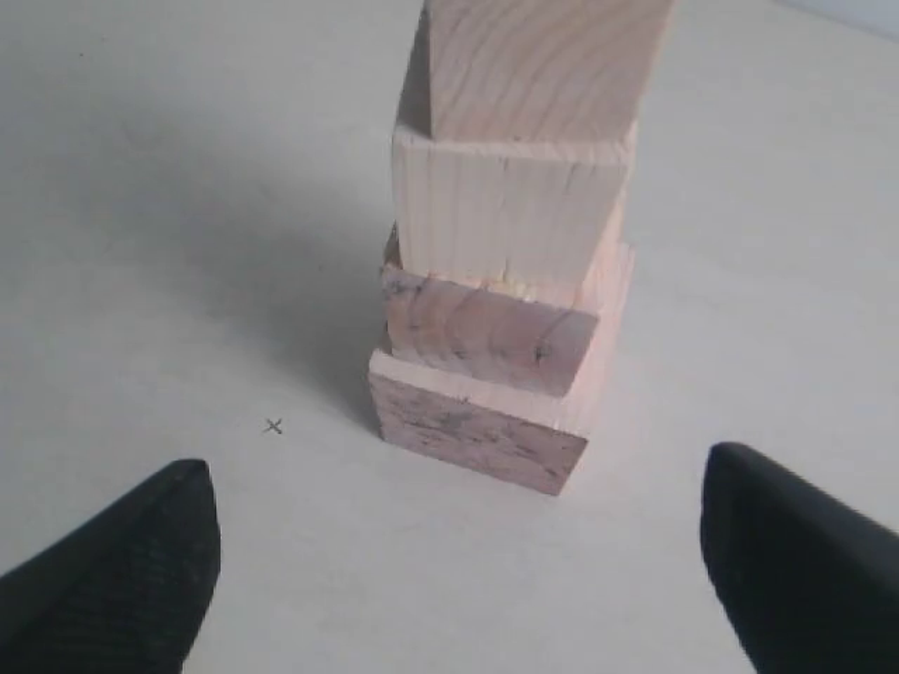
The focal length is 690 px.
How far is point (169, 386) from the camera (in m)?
0.316
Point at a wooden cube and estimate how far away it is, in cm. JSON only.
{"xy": [523, 69], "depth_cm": 11.9}
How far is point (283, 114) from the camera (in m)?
0.392
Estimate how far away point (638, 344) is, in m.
0.324
